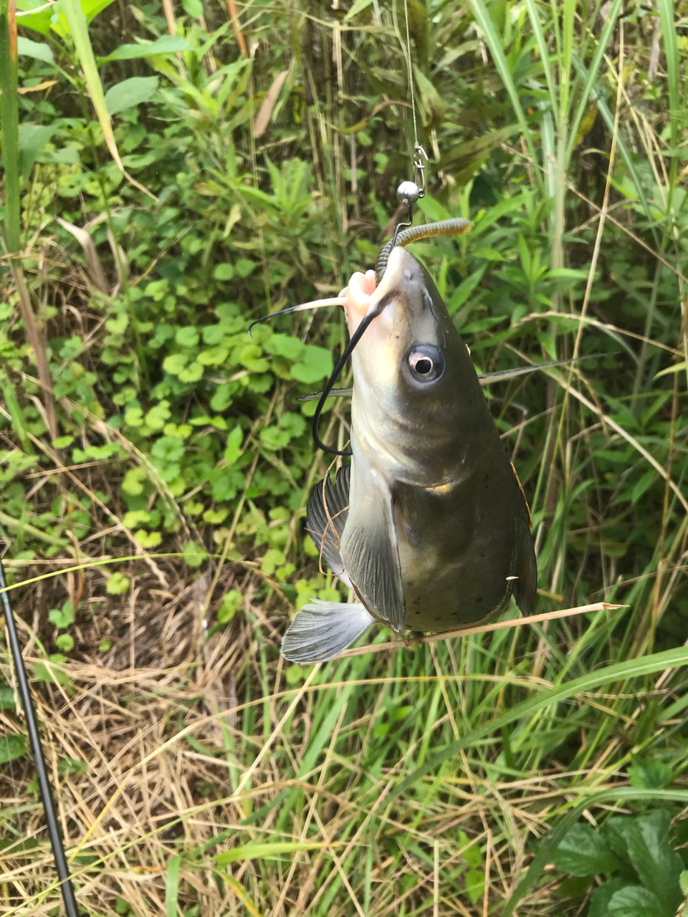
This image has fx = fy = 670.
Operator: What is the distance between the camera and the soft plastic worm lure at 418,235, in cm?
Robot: 21.5 cm
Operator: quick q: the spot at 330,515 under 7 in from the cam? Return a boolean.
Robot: False
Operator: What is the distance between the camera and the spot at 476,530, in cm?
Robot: 25.1 cm
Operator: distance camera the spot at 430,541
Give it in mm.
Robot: 247 mm
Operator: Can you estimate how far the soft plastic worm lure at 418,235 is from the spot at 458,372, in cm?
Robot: 5.1 cm
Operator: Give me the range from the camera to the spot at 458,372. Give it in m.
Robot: 0.239 m
